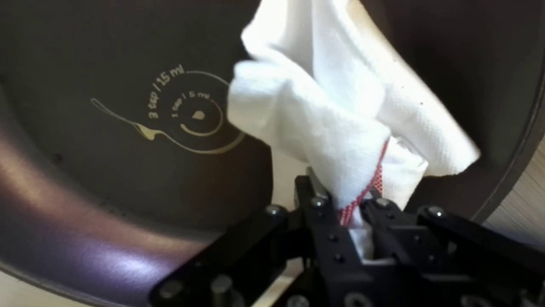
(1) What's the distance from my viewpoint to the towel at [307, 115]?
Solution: 14 cm.
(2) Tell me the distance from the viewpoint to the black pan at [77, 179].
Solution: 22 cm.
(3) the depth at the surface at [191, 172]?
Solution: 21 cm.
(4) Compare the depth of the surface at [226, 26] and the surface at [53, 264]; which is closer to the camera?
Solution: The surface at [226, 26].
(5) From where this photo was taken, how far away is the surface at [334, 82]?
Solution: 14 cm.
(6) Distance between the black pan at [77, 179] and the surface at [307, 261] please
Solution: 18 cm.
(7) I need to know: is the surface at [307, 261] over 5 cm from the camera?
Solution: Yes.
